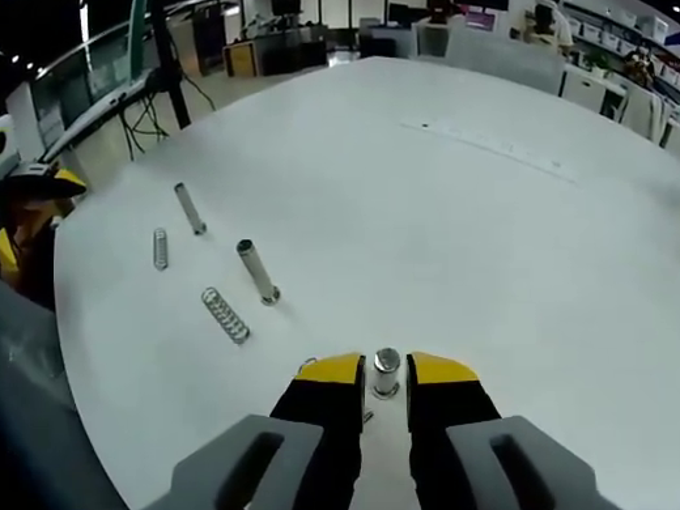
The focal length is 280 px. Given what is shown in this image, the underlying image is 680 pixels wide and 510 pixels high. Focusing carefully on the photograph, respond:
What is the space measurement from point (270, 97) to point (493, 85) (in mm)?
622

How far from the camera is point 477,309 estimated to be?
180 millimetres

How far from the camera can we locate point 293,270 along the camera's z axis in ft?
0.734

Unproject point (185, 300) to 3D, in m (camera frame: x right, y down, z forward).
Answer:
(-0.136, 0.041, 0.213)

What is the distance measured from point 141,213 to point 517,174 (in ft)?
1.655

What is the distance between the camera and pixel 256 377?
0.166 m

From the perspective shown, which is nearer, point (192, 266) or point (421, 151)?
point (192, 266)

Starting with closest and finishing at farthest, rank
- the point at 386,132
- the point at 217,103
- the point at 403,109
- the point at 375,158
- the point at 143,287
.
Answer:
the point at 143,287, the point at 375,158, the point at 386,132, the point at 403,109, the point at 217,103

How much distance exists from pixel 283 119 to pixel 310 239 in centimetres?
32.6

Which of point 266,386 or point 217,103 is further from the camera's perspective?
point 217,103

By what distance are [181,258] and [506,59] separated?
113.4 centimetres

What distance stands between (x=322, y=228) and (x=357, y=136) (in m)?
0.197

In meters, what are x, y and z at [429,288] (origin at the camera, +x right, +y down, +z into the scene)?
(0.066, 0.026, 0.198)

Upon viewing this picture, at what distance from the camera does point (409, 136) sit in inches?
14.43

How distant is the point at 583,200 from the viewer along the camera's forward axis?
243 millimetres

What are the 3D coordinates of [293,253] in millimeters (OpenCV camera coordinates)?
(-40, -1, 236)

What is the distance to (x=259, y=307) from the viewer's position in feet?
0.665

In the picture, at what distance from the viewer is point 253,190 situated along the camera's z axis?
0.309m

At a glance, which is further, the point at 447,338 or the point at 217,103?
the point at 217,103

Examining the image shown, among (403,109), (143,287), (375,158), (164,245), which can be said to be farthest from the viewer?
(403,109)

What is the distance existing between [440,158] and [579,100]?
246.0cm

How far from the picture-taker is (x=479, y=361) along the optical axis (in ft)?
0.507

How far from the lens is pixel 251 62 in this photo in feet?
12.652
